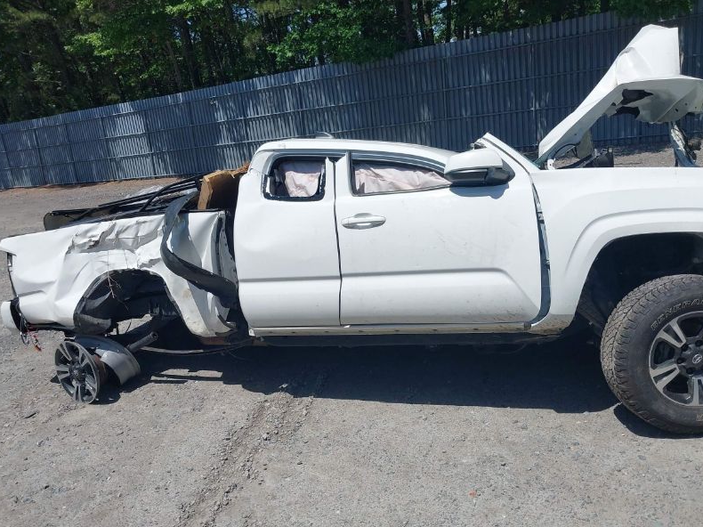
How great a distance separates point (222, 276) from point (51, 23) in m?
25.3

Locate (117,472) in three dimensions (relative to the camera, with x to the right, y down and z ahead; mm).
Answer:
(-1519, 1358, 4049)

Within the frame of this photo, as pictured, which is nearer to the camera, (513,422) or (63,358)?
(513,422)

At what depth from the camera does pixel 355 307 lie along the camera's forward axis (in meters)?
4.28

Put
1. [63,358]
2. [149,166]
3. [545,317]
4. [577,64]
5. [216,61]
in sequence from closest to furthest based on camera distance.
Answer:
1. [545,317]
2. [63,358]
3. [577,64]
4. [149,166]
5. [216,61]

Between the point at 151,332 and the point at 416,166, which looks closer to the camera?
the point at 416,166

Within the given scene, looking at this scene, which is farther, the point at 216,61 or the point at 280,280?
the point at 216,61

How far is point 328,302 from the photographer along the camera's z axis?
14.2 ft

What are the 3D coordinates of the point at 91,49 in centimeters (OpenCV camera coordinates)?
(-1080, -888, 2594)

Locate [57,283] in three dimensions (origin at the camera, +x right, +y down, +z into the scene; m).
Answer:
(-2.45, 0.17, 5.20)

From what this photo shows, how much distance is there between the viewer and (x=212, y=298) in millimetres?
4825

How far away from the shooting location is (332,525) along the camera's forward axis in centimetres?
329

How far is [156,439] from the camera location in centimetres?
441

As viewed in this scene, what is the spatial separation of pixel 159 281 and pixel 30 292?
109 centimetres

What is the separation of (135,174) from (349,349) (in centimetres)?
1757

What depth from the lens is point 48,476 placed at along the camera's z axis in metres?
4.10

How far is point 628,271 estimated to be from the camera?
4302 mm

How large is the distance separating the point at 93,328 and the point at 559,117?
11.7 meters

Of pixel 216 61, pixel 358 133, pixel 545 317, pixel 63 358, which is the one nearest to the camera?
pixel 545 317

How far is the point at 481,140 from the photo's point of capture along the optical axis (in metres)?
4.81

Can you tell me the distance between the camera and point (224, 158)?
1896 centimetres

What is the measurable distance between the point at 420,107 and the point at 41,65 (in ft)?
72.7

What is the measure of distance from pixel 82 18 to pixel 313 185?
22141 millimetres
